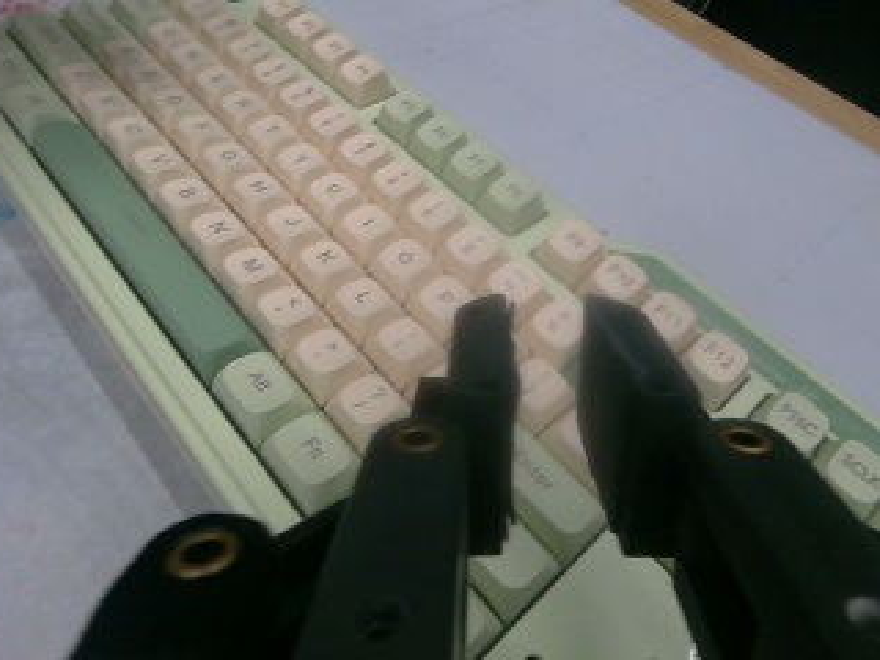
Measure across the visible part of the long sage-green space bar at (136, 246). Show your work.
Actual span ~ 1.7 cm
Opposite edges: (117, 261), (165, 226)
Span in the image = sqrt((165 - 117)**2 + (261 - 226)**2) = 59 px
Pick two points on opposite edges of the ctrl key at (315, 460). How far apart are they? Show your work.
Actual span ~ 1.7 cm
Opposite edges: (285, 485), (343, 438)
Span in the image = sqrt((343 - 285)**2 + (485 - 438)**2) = 75 px
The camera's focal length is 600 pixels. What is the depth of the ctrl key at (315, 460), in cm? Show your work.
Depth = focal length * actual span / span in the image = 600 * 1.7 / 75 = 13.6 cm
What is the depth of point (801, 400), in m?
0.164
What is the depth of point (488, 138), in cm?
28.6
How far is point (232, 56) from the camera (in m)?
0.232
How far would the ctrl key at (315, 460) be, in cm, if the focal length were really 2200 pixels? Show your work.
Depth = focal length * actual span / span in the image = 2200 * 1.7 / 75 = 49.9 cm
